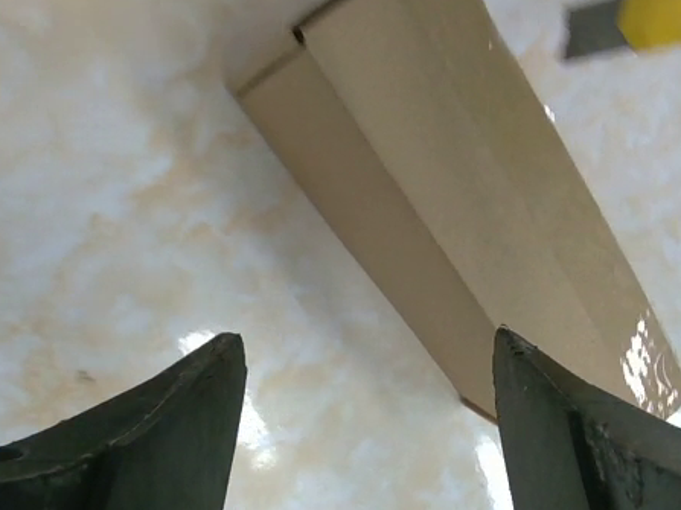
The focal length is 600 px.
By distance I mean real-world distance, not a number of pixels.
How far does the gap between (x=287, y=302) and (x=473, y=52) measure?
0.428ft

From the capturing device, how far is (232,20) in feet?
0.755

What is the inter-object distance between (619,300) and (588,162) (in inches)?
4.97

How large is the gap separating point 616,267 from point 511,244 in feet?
0.135

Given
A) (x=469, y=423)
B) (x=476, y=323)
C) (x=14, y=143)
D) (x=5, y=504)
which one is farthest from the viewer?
(x=469, y=423)

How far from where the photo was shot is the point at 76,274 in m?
0.223

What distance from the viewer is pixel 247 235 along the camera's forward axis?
242 millimetres

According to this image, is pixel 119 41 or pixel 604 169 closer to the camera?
pixel 119 41

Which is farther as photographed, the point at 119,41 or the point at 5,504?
the point at 119,41

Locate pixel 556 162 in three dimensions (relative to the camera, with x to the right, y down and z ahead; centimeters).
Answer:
(6.4, -2.7, 17.4)

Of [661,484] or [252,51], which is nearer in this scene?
[661,484]

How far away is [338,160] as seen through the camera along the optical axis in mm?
186

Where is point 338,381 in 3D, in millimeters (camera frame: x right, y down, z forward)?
(0, 56, 263)

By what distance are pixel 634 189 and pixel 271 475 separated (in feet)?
0.756

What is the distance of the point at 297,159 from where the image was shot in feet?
0.724

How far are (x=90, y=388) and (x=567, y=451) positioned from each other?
19.1cm

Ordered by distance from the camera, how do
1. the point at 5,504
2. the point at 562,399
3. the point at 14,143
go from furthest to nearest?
the point at 14,143, the point at 562,399, the point at 5,504

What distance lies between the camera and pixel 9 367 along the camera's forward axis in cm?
21.9

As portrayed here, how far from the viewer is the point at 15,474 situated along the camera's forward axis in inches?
2.48

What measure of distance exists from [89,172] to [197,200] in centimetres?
3.9

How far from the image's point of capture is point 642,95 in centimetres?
30.0

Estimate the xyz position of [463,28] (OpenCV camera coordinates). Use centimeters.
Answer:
(3.3, -6.1, 15.9)

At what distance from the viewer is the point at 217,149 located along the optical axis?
234 mm
